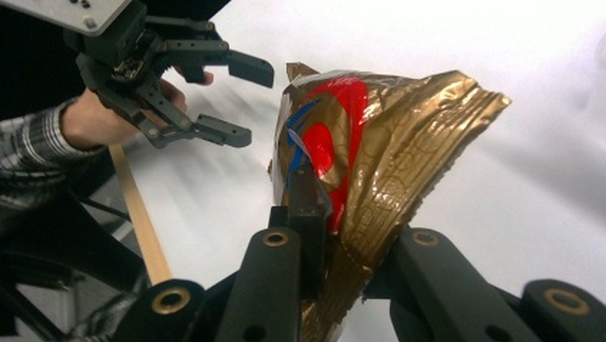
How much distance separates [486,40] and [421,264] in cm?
23.2

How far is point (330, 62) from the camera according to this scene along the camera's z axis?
293 millimetres

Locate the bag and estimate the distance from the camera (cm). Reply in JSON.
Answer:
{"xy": [404, 153], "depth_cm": 7.3}

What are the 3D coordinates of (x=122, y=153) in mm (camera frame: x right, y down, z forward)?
(-212, -20, 365)

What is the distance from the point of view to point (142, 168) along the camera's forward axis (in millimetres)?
334

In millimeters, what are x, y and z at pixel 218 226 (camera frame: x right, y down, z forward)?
(-69, 45, 253)

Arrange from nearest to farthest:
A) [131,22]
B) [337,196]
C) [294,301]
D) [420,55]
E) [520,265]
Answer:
[294,301] < [337,196] < [520,265] < [131,22] < [420,55]

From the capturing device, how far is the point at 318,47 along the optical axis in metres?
0.309

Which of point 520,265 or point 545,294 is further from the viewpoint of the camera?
point 520,265

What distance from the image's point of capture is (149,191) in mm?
311

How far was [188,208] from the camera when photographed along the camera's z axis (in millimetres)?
278

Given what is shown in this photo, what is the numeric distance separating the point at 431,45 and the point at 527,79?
0.252 feet

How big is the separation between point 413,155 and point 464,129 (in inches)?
0.50

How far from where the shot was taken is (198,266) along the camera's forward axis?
24.2 cm

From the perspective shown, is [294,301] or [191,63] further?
[191,63]

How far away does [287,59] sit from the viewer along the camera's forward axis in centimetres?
32.0

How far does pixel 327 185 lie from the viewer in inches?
3.34

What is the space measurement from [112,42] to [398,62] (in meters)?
0.212
